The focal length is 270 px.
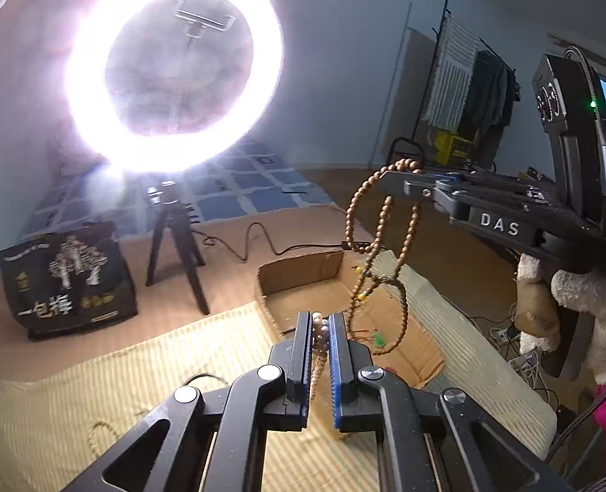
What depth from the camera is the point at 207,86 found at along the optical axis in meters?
0.26

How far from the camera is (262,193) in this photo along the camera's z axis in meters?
0.76

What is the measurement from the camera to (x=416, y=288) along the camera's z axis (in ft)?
1.59

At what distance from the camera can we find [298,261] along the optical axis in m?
0.42

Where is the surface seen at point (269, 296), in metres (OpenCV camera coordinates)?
(-0.053, 0.080, 0.418)

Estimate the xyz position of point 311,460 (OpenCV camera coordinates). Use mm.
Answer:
(5, 236, 226)

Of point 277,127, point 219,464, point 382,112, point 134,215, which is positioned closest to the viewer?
point 219,464

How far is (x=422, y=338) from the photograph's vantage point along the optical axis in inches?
12.85

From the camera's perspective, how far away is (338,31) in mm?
1334

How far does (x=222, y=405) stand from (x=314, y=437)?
0.26m

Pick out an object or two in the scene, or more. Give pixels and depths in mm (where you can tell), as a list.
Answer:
- long brown bead strand [353, 204]
- lit ring light [174, 78]
- black tripod [181, 233]: 344 mm
- open cardboard box [300, 274]: 435 mm
- yellow striped mat [100, 391]
- green bead [377, 339]: 372 mm

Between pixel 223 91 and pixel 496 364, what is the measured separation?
0.60m

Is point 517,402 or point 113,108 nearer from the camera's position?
point 113,108

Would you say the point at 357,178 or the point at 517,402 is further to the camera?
the point at 357,178

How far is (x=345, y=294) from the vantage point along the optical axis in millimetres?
445

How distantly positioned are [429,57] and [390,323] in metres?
2.41

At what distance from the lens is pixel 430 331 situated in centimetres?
40.3

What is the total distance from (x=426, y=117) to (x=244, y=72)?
1775mm
